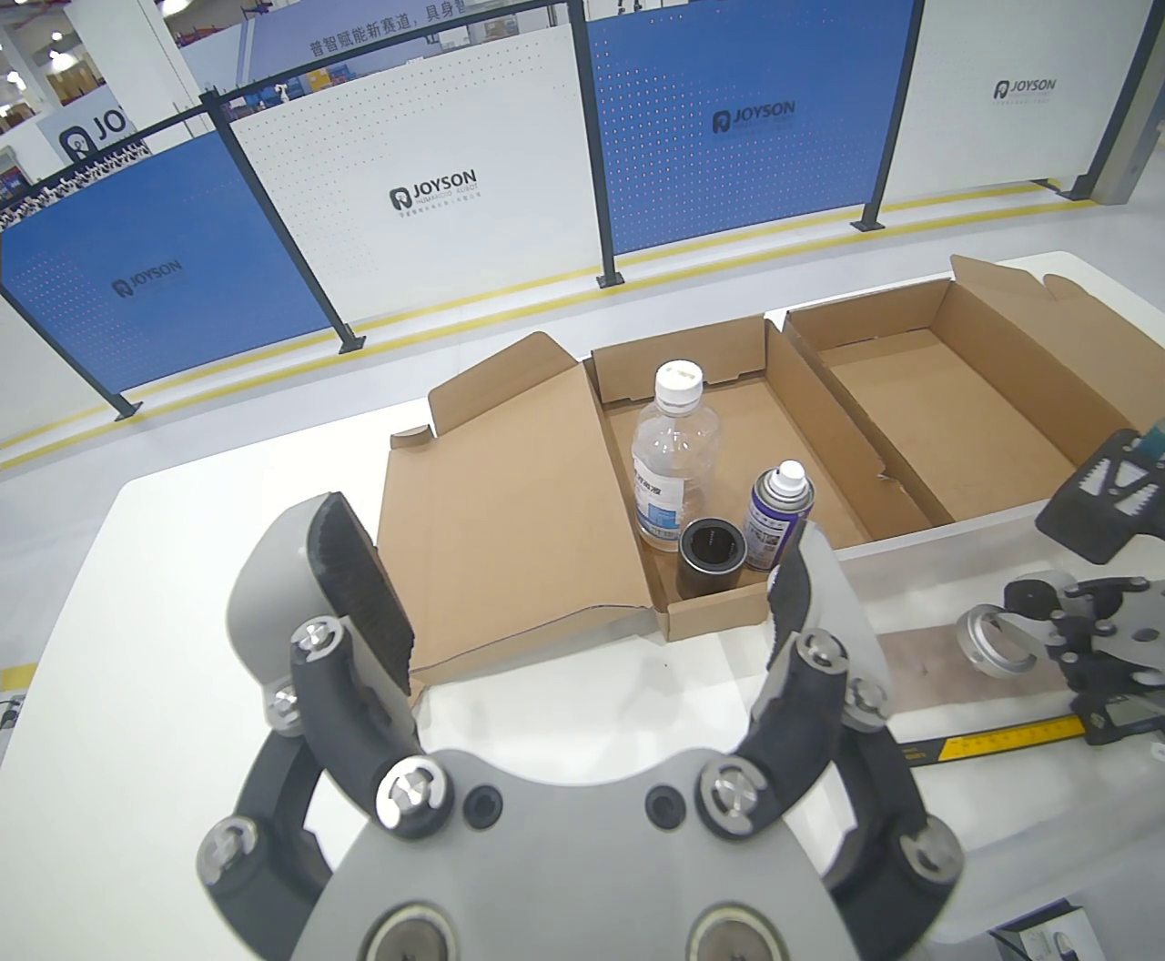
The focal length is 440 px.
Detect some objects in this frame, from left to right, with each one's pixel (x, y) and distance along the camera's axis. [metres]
- open cardboard box: [507, 530], 0.414 m
- clear plastic bottle: [675, 441], 0.299 m
- black cylindrical container: [713, 551], 0.343 m
- spray can: [783, 496], 0.309 m
- yellow black level tool: [938, 750], 0.279 m
- round metal ring: [972, 628], 0.296 m
- open cardboard box: [982, 390], 0.461 m

